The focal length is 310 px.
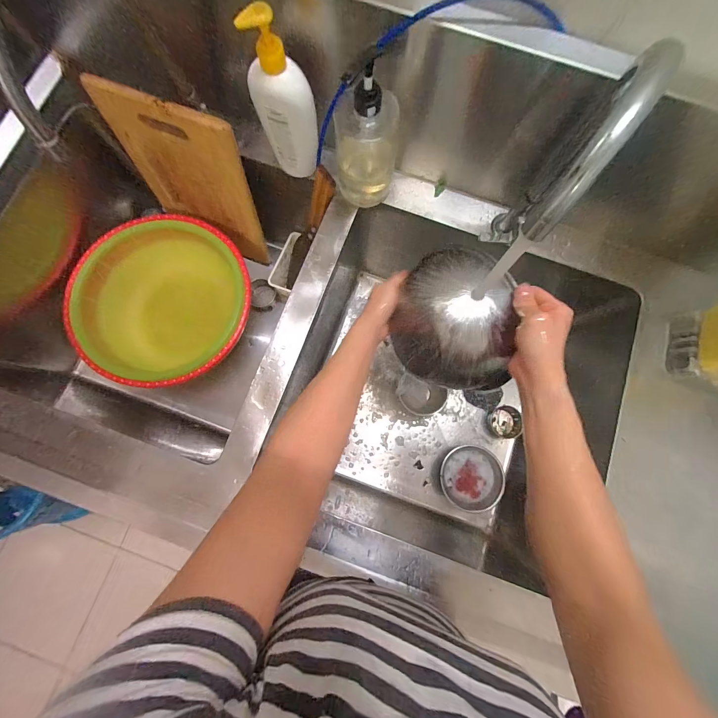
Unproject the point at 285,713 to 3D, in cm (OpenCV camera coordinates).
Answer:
(-3.5, 16.8, 14.7)

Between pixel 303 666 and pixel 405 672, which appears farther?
pixel 405 672

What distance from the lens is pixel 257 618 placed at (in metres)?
0.18

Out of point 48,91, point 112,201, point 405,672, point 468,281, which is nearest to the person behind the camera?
point 405,672

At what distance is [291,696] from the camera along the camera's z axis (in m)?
0.15

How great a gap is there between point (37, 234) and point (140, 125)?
0.29 m

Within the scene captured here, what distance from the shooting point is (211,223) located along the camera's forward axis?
2.316ft

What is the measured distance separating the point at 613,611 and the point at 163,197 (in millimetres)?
970

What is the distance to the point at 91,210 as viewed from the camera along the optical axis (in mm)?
692

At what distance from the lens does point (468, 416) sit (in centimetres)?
73.5

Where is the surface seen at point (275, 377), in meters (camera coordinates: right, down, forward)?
(-0.129, 0.028, 0.476)

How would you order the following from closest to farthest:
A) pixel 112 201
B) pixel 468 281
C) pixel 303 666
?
pixel 303 666, pixel 468 281, pixel 112 201

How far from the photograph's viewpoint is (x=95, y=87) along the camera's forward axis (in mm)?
484

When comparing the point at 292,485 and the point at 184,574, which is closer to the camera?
the point at 184,574

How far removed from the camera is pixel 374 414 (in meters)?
0.74

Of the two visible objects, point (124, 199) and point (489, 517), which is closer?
point (489, 517)

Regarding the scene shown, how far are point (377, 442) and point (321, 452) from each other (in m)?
0.43

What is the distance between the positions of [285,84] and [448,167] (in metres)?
0.47

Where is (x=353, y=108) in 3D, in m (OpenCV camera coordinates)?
(-0.007, -0.328, 0.405)

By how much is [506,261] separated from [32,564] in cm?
171.8

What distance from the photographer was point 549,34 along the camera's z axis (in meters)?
0.32

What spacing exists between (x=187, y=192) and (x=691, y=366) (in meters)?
0.95

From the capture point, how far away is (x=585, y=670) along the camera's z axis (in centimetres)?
23.9
